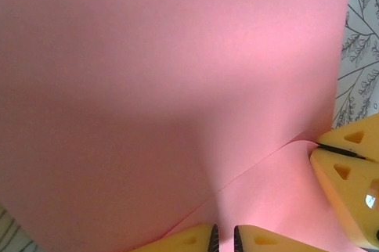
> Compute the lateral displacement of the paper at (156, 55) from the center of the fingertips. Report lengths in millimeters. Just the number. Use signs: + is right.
-15
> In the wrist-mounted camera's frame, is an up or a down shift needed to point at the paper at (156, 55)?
up
